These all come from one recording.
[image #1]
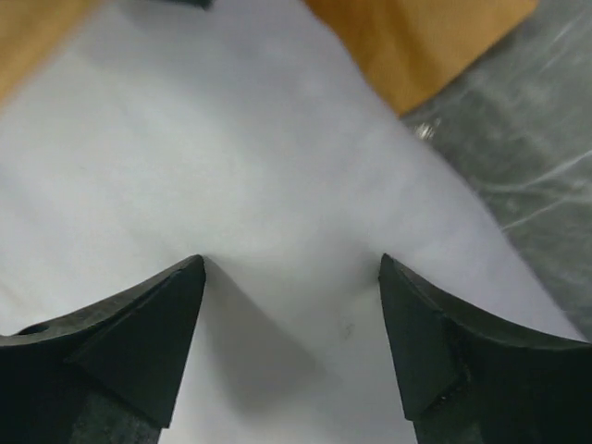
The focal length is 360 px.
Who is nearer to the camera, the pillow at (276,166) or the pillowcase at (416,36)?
pillow
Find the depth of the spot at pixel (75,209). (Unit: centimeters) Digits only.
16
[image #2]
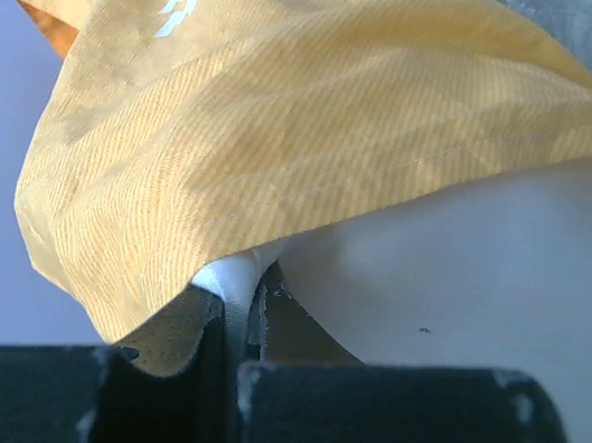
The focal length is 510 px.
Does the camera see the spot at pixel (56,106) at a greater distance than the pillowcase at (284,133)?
yes
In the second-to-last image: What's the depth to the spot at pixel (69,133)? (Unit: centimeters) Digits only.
15
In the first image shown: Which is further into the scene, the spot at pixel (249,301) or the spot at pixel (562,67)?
spot at pixel (562,67)
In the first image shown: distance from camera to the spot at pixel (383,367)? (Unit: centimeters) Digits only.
15
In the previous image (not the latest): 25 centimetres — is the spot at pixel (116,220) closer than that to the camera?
yes
